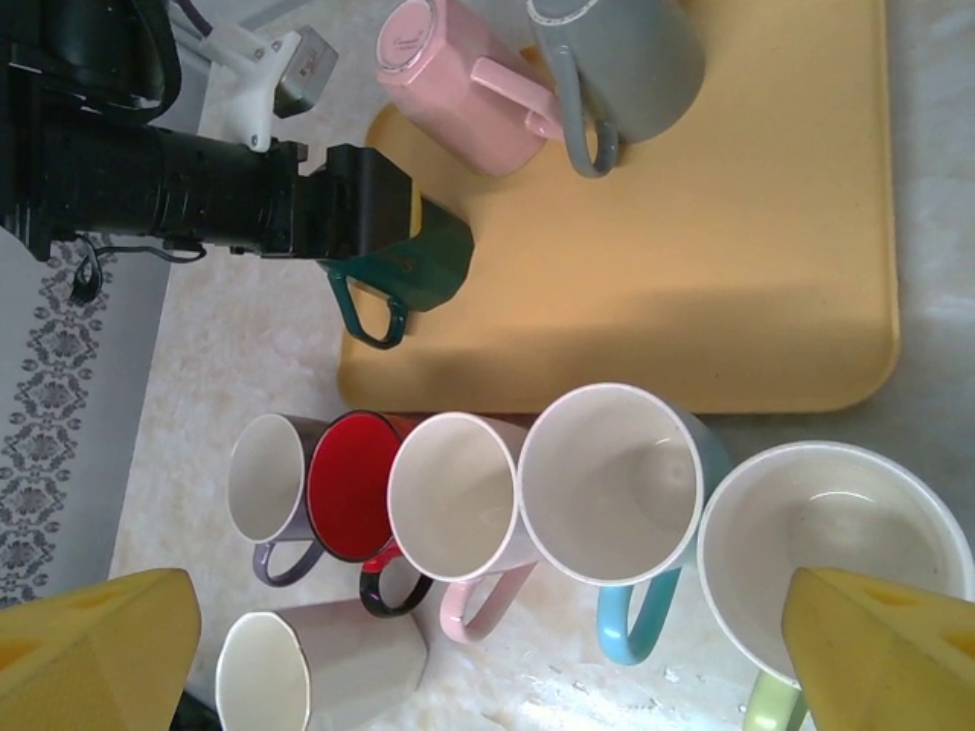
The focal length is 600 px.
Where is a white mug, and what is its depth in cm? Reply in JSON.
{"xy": [320, 666], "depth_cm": 32.1}
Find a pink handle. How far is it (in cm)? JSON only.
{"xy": [459, 594], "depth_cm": 29.5}
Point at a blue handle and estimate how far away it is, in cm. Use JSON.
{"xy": [628, 648], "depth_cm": 24.4}
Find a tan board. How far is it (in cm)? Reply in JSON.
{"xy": [719, 274], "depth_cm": 33.6}
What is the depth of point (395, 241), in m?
0.35
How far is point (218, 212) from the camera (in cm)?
30.3
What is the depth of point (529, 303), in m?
0.41
